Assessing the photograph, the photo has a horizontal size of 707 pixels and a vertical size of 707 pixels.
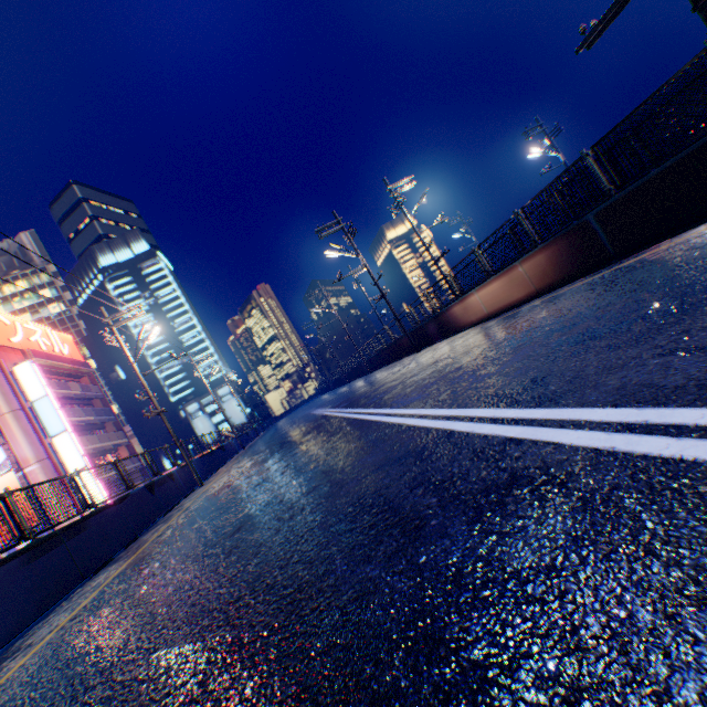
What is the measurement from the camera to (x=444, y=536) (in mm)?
1860

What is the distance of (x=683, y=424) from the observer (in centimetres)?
163

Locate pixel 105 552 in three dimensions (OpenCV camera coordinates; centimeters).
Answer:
(-640, 515, 912)

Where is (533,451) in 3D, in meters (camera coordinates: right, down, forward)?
(1.11, 0.60, 2.18)

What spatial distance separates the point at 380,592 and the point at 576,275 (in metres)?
10.6

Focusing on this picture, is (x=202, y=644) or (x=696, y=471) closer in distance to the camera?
(x=696, y=471)

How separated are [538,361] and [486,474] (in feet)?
7.62

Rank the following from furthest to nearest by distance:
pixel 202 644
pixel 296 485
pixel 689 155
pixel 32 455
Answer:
pixel 32 455, pixel 689 155, pixel 296 485, pixel 202 644

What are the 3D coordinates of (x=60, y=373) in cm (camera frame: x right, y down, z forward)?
(-3155, 220, 3803)

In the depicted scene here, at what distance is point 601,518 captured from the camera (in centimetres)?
138

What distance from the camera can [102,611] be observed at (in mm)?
4523

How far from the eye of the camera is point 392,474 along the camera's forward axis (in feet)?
10.6

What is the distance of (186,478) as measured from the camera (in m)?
16.9

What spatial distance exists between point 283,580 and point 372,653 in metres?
1.25

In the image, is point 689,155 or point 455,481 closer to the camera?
point 455,481

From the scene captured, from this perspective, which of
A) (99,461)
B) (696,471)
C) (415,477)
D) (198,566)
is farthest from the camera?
(99,461)

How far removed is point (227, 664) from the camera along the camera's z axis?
187cm

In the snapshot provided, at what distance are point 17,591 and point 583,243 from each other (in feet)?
46.8

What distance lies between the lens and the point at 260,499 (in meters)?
5.61

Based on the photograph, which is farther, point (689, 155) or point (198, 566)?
point (689, 155)

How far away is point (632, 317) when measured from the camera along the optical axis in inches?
143

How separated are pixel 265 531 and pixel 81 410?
42090 millimetres

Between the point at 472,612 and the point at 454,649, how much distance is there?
0.15 m
